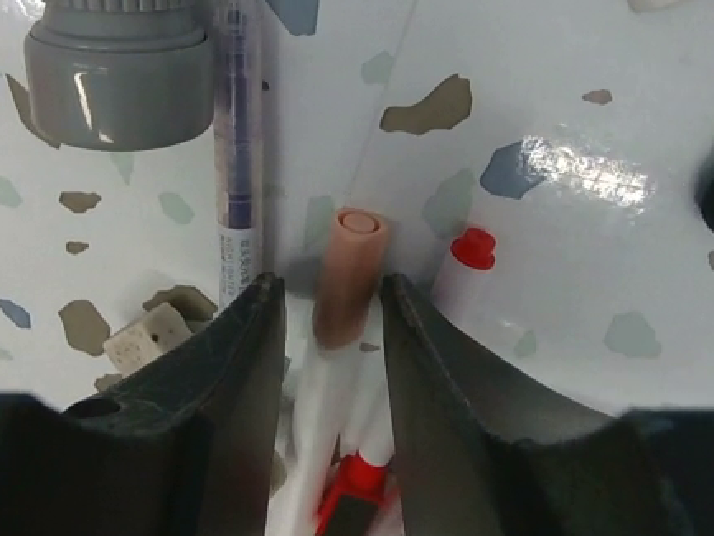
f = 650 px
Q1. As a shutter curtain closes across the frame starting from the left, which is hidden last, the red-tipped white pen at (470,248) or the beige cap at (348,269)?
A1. the red-tipped white pen

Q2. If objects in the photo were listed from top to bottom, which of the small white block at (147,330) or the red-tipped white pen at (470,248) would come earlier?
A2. the red-tipped white pen

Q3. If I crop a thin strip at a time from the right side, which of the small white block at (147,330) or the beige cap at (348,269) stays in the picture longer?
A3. the small white block

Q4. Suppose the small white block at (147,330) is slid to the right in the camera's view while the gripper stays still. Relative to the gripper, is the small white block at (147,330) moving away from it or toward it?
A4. toward it

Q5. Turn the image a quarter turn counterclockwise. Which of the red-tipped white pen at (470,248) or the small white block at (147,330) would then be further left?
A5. the red-tipped white pen

